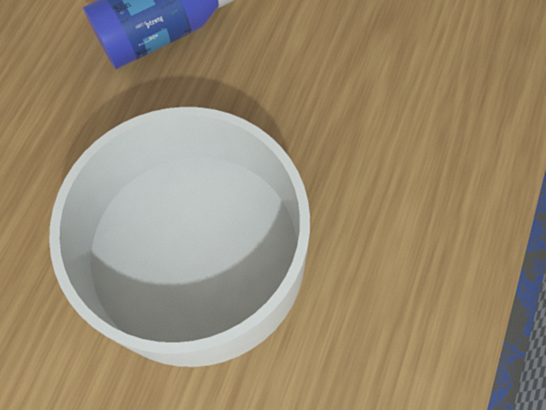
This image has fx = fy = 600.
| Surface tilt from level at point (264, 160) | 90° |
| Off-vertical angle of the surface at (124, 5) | 82° |
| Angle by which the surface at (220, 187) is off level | 0° |
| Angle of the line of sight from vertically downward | 21° |
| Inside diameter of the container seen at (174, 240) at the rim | 4.8in |
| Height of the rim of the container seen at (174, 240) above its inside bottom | 2.1in |
